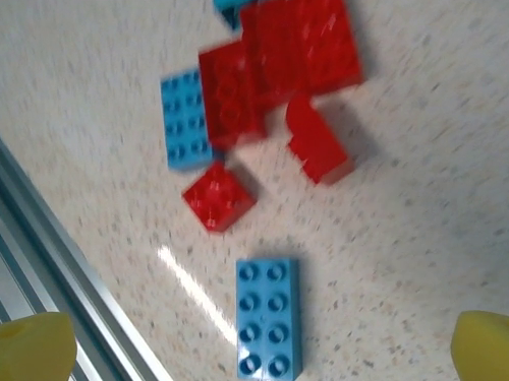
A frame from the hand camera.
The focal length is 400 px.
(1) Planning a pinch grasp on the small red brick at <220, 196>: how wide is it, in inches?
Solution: Maybe 1.4 inches.
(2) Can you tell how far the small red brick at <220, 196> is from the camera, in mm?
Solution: Around 234 millimetres.
